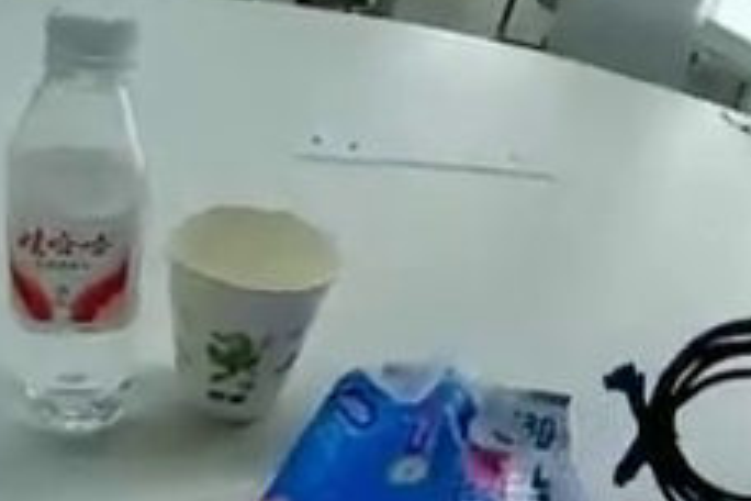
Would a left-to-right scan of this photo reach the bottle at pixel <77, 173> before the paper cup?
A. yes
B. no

A

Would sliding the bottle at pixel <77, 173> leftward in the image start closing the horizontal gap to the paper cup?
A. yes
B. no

B

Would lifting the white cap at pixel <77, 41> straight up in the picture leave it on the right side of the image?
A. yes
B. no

B

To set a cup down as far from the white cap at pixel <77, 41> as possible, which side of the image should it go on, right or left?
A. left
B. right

B

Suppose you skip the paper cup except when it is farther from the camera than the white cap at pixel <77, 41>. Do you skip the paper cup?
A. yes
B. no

B

